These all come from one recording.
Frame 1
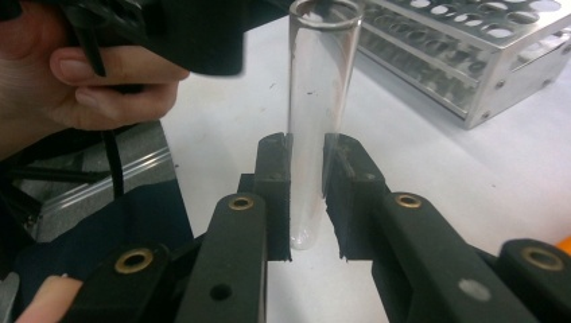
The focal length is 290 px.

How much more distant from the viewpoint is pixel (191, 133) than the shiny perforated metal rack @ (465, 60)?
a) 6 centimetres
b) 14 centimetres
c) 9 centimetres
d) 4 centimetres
c
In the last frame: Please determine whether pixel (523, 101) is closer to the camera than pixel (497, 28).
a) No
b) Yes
a
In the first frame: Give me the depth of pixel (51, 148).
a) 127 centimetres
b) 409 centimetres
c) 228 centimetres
a
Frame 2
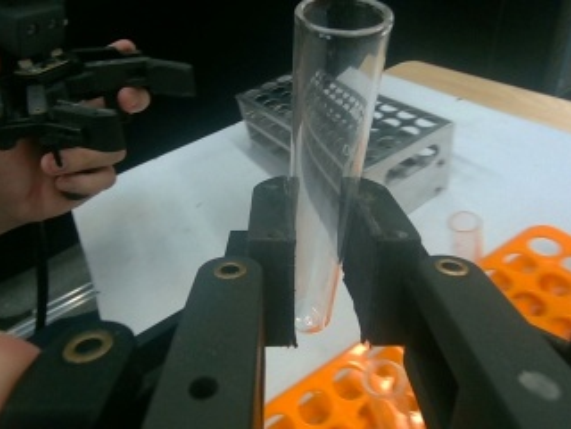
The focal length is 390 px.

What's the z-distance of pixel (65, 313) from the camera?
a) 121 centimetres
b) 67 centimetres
a
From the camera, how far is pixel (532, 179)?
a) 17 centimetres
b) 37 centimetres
b
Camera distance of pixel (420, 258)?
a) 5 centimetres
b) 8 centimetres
b
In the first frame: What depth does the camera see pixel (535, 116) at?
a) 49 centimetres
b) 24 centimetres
b
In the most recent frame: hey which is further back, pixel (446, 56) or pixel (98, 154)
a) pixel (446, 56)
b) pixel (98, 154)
a
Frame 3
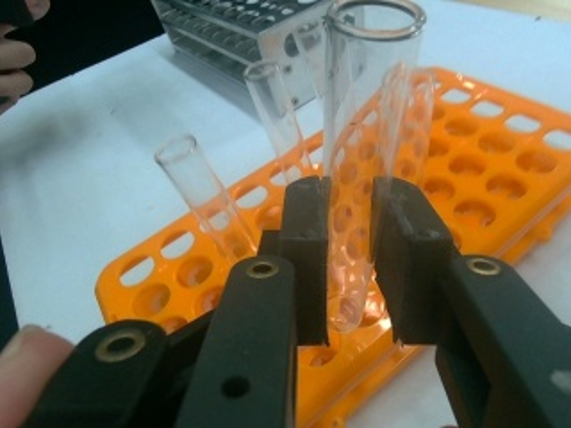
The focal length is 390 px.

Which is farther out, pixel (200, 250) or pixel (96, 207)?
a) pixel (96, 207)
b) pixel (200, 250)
a
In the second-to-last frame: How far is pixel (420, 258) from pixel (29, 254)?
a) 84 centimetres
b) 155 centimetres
b
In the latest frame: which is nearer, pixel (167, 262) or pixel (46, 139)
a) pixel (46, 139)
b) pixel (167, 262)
b
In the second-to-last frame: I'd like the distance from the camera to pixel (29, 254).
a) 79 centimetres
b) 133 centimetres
b
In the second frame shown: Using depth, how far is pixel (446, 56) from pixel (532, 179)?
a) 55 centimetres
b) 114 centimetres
b
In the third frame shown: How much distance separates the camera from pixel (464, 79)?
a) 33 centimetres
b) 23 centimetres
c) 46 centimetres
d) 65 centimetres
b
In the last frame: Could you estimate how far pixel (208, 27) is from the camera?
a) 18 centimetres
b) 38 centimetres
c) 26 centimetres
b
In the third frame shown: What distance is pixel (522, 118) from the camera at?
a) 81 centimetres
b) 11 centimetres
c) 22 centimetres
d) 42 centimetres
c
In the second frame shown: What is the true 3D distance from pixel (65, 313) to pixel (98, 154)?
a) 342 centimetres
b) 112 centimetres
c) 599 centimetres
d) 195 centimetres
b
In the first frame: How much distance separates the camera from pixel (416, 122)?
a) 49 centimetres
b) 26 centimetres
b
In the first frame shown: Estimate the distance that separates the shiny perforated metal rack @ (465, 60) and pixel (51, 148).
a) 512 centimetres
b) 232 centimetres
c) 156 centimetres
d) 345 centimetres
c
